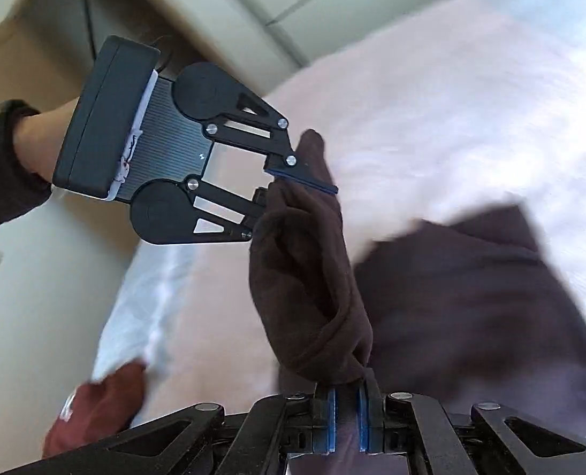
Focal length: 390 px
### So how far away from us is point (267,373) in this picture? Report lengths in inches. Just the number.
13.6

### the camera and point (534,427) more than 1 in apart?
yep

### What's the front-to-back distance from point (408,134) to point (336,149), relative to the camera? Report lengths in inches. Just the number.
4.1

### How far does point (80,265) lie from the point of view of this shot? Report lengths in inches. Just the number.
75.9

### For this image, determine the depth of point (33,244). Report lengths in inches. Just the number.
69.2

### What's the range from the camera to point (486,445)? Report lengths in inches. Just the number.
2.7

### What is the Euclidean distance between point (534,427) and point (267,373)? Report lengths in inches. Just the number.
11.8

